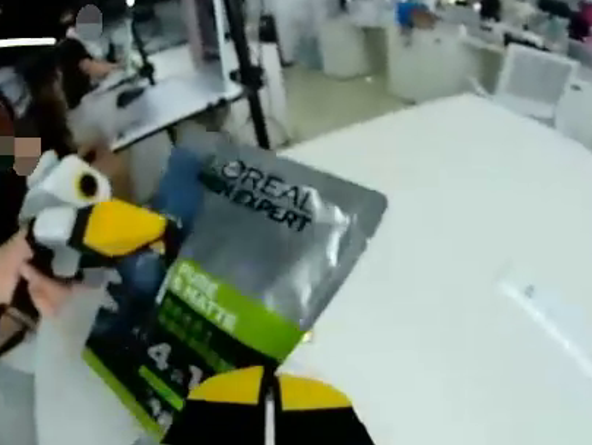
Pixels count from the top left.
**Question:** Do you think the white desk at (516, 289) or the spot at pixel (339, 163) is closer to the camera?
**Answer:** The white desk at (516, 289)

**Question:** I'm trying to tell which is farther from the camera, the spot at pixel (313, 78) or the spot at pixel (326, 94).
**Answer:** The spot at pixel (313, 78)

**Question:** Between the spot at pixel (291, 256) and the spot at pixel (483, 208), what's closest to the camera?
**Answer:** The spot at pixel (291, 256)

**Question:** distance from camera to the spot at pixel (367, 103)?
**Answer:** Approximately 2.71 meters

